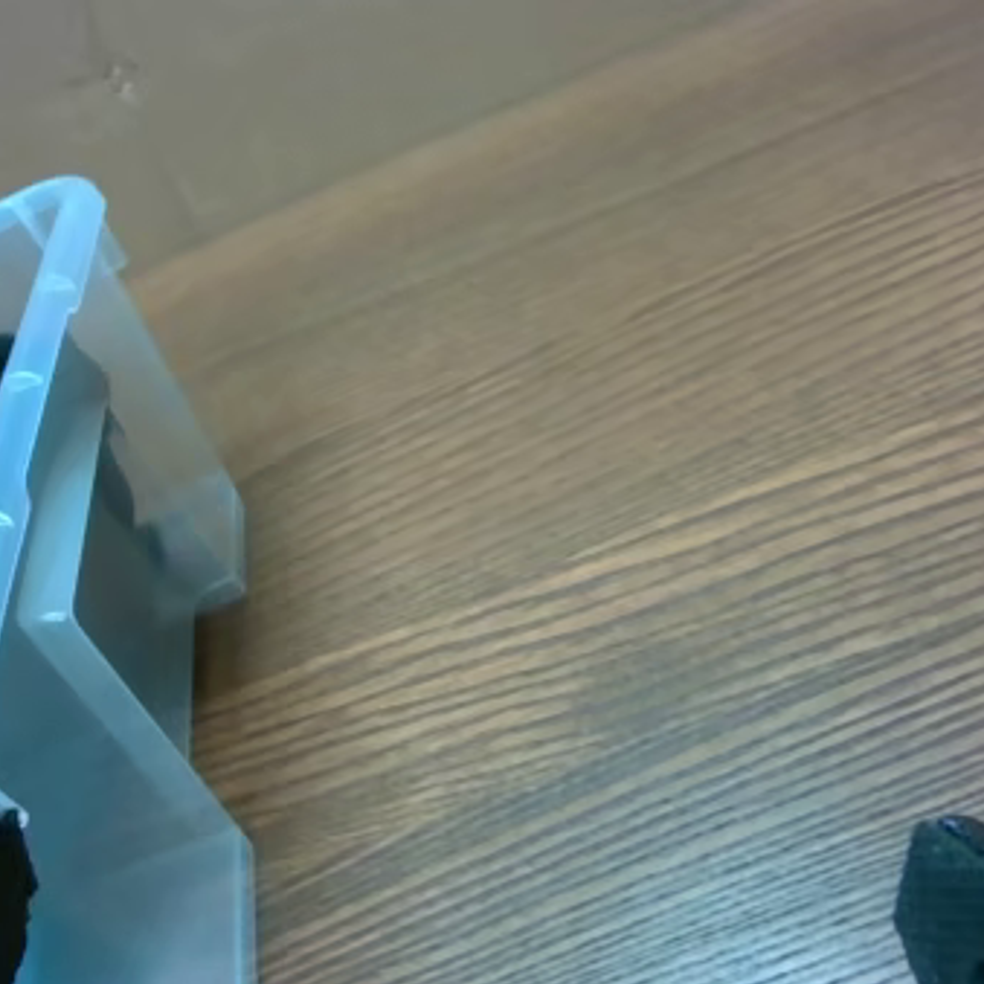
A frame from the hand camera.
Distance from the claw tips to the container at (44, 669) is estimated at 149 mm.
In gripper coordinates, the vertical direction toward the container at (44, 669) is down.
